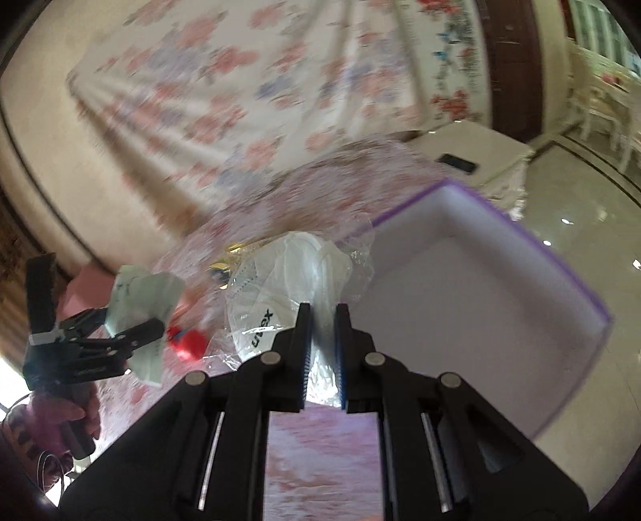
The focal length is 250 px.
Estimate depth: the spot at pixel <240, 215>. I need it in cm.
Maybe 65.0 centimeters.
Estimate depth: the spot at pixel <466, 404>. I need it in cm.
Maybe 5.3 centimeters.
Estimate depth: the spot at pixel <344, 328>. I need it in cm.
Maybe 9.6 centimeters.
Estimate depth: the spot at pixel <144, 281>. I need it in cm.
Maybe 20.3 centimeters.
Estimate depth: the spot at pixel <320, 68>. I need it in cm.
Maybe 69.4 centimeters.
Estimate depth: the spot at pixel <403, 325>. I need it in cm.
Maybe 29.6 centimeters.
